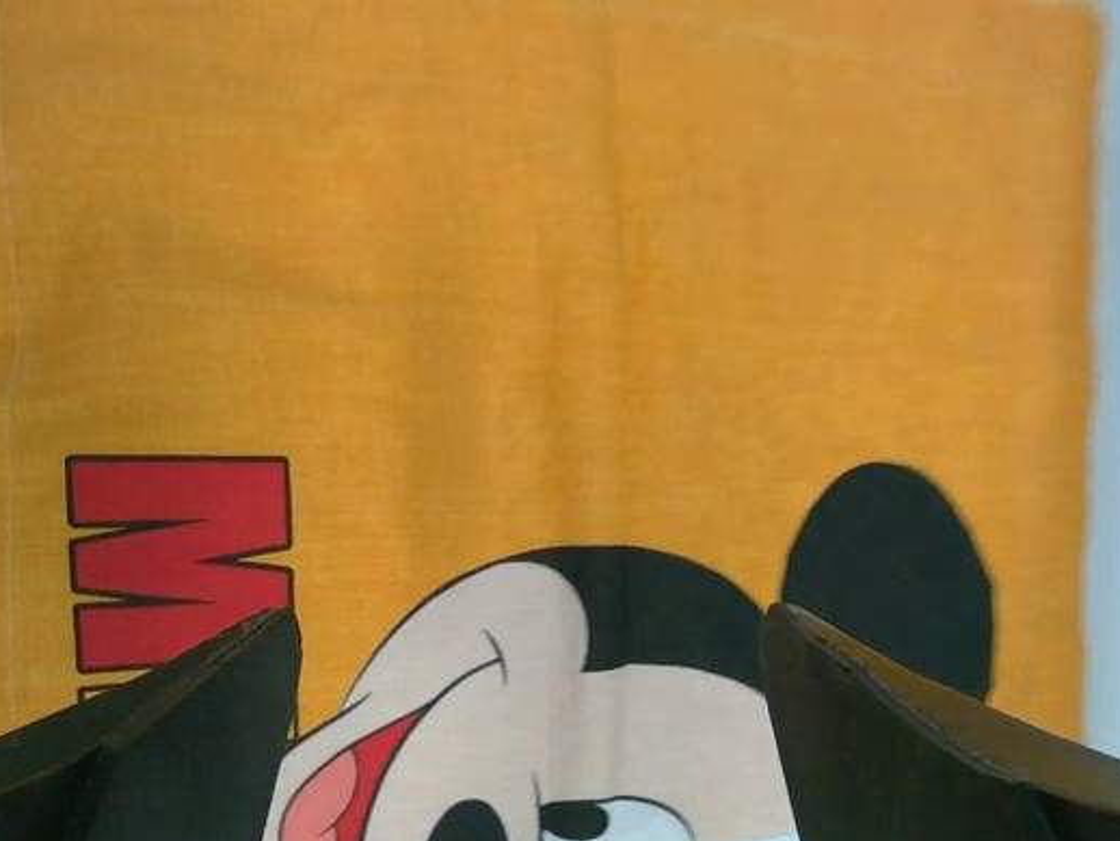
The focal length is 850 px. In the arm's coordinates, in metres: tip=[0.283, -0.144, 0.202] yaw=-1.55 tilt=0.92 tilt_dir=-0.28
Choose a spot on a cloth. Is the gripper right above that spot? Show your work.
Cloth: at (470, 334)
Going straight down, the gripper lands at: (352, 567)
Offset right in the image ~ 0.045 m
Offset up in the image ~ 0.091 m
Image right, in the arm's axes = (cos(yaw), sin(yaw)) = (cos(-1.55), sin(-1.55)) = (0.021, -1.000)
Image up, in the arm's axes = (-sin(yaw), cos(yaw)) = (1.000, 0.021)
Move = offset right * image right + offset up * image up = 0.045 * (0.021, -1.000) + 0.091 * (1.000, 0.021) = (0.092, -0.043) m
Target = tip + move = (0.283, -0.144) + (0.092, -0.043) = (0.375, -0.187) m
Length of the move = sqrt(0.092**2 + (-0.043)**2) = 0.102 m
Lined up (within 0.02 m)? 0.102 >= 0.02, so no
